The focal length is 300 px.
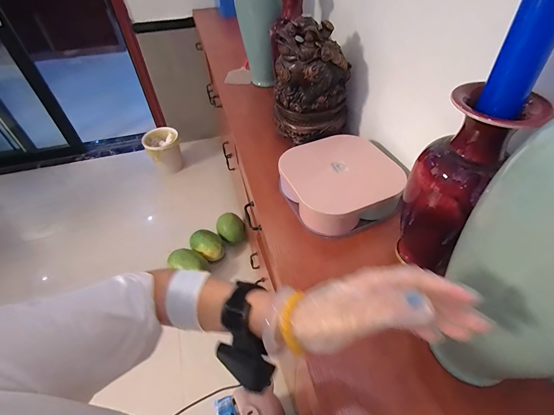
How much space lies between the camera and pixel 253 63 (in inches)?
47.66

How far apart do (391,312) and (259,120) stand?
829mm

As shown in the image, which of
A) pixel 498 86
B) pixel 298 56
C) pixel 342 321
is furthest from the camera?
pixel 298 56

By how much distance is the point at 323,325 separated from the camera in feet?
0.80

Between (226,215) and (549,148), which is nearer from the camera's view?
(549,148)

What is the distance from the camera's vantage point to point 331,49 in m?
0.71

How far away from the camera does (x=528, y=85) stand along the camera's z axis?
0.34 metres

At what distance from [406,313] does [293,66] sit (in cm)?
67.5

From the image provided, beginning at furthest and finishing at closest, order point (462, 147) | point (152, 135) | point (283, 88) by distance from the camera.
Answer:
1. point (152, 135)
2. point (283, 88)
3. point (462, 147)

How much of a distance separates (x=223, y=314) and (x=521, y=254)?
0.976 ft

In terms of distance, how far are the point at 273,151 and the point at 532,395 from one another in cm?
86.3

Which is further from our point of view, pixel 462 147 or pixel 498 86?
pixel 462 147

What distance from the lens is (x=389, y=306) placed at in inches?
8.69

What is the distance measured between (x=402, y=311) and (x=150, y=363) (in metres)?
1.21

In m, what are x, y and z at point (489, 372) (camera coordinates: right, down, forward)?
(0.297, 0.230, 0.411)

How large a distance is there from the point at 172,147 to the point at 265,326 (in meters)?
2.22

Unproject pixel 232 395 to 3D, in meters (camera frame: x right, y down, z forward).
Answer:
(-0.158, 0.675, 1.077)

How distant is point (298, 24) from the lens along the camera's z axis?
0.71m

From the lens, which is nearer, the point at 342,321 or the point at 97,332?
the point at 342,321

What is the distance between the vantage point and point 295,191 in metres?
0.72

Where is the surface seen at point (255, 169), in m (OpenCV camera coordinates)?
(-0.078, -0.140, 1.087)

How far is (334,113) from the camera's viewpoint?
826 millimetres

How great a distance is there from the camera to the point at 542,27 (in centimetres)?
30.7
